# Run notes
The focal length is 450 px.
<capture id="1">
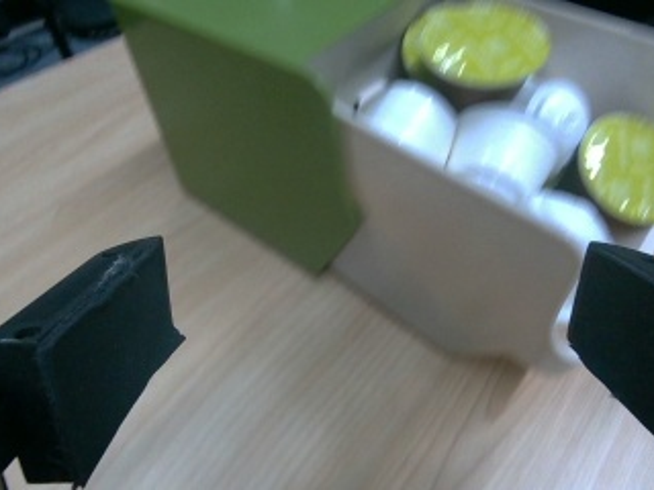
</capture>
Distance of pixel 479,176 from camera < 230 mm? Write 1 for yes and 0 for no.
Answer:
1
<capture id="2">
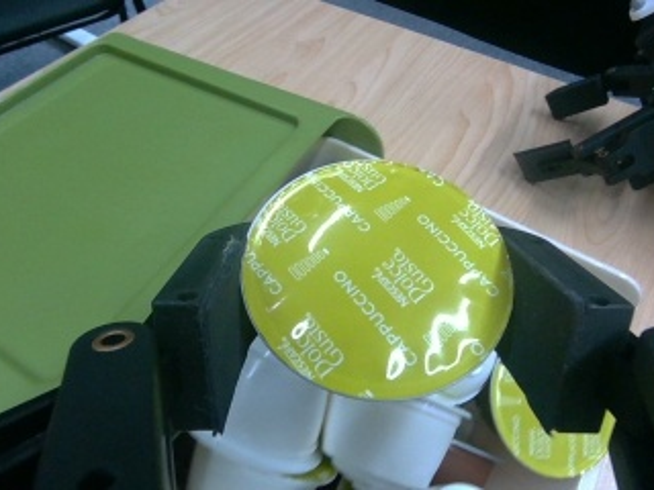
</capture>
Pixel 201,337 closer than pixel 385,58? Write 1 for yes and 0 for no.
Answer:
1
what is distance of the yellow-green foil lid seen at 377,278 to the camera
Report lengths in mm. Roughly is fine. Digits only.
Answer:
75
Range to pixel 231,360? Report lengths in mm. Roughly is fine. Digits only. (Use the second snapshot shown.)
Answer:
82
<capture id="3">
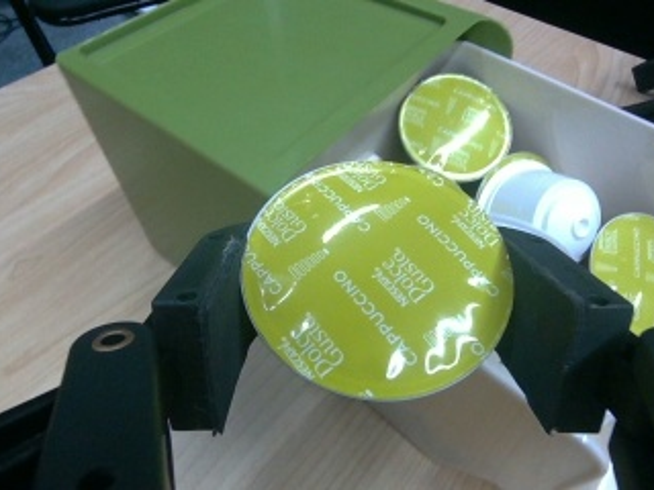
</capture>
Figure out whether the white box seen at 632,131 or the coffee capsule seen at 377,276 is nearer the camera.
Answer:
coffee capsule
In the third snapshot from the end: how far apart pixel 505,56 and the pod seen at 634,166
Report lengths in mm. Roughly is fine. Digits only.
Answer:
82
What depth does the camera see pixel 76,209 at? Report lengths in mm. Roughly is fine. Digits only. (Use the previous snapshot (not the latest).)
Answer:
145
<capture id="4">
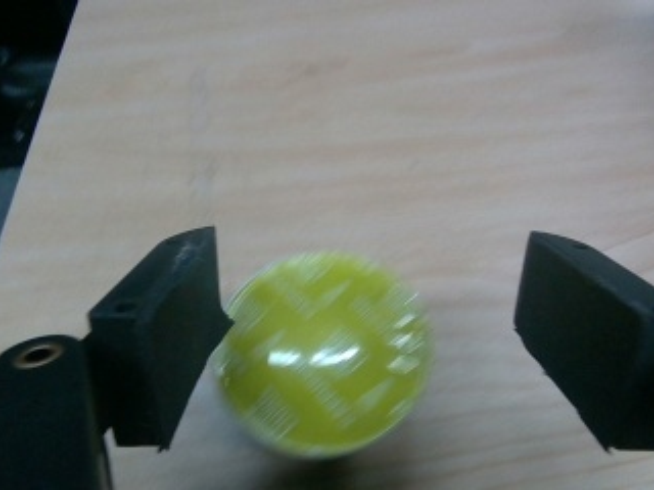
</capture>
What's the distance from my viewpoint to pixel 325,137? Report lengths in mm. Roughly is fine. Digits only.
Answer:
211
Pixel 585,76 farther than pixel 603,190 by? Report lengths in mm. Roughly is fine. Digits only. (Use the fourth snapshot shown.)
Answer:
51
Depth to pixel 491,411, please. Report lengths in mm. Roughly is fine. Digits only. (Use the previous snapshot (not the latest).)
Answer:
130
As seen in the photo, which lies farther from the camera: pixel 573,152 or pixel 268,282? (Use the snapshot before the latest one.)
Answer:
pixel 573,152
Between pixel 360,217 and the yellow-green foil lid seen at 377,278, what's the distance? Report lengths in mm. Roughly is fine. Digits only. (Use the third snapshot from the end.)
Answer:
12
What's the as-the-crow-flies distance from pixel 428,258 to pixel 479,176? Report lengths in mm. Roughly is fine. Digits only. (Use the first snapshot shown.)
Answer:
41
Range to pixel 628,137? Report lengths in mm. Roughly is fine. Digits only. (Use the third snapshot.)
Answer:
183
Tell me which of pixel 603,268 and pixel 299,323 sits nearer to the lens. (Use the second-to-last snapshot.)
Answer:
pixel 299,323
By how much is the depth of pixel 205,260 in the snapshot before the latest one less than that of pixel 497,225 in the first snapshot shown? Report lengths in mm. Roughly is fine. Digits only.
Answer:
59
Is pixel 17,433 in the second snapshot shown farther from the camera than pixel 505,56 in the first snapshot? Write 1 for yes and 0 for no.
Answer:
0
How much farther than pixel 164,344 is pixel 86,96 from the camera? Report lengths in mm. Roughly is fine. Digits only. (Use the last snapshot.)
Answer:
162
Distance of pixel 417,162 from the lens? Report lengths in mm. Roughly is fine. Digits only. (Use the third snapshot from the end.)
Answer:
334
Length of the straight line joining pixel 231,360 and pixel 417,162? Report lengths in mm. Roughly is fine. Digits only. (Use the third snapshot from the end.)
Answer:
279
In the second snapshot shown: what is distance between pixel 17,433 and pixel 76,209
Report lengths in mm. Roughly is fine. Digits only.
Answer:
98
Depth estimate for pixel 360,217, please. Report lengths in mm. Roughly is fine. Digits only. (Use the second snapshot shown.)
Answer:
81
